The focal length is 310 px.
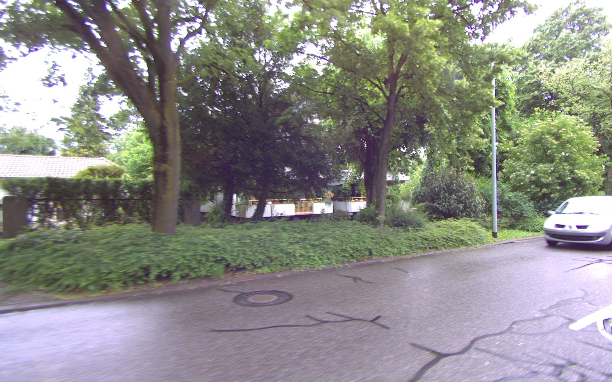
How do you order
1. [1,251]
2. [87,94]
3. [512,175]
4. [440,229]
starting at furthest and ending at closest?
[512,175] > [440,229] > [87,94] > [1,251]

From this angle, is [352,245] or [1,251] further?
[352,245]

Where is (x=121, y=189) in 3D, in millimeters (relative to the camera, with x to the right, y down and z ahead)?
(-5724, -105, 9629)

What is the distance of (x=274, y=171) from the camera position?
13069mm

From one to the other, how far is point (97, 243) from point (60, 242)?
1.96ft

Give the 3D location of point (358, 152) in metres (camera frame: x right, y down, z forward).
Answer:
(2.68, -2.10, 16.66)

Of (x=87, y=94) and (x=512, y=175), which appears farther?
(x=512, y=175)

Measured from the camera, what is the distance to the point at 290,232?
8193 millimetres

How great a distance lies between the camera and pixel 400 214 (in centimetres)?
1088

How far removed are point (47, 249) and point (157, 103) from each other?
330 cm

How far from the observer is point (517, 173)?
53.4 ft

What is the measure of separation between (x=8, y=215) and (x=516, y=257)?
518 inches

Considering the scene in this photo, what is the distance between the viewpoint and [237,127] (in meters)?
10.8

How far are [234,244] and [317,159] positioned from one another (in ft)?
25.4

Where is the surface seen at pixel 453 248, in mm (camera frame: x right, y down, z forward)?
(4539, 1654, 9796)

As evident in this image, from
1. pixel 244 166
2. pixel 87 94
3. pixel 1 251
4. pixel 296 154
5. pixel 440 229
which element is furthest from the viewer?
pixel 296 154

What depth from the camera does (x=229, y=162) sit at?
39.5 feet

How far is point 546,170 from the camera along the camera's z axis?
15632mm

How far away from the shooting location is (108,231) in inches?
263

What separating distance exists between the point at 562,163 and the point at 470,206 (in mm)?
6480

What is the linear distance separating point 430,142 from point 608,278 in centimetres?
889

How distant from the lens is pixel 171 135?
6.49 meters

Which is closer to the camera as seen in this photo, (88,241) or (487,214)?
(88,241)
